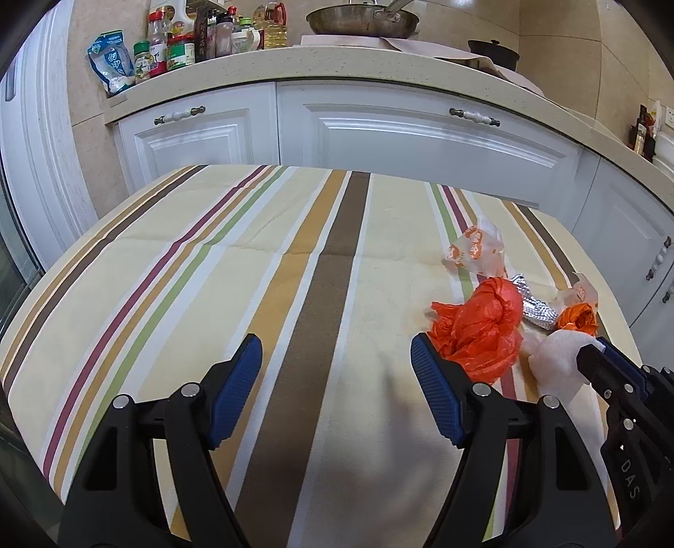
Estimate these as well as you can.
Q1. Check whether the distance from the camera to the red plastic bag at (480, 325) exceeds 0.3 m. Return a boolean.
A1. false

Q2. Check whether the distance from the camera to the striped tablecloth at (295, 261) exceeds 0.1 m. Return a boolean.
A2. true

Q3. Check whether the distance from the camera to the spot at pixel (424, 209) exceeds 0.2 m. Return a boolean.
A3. true

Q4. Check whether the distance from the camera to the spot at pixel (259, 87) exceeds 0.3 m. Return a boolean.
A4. true

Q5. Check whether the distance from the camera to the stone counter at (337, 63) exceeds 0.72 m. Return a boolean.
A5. false

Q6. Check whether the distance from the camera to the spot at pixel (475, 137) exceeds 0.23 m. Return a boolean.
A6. true

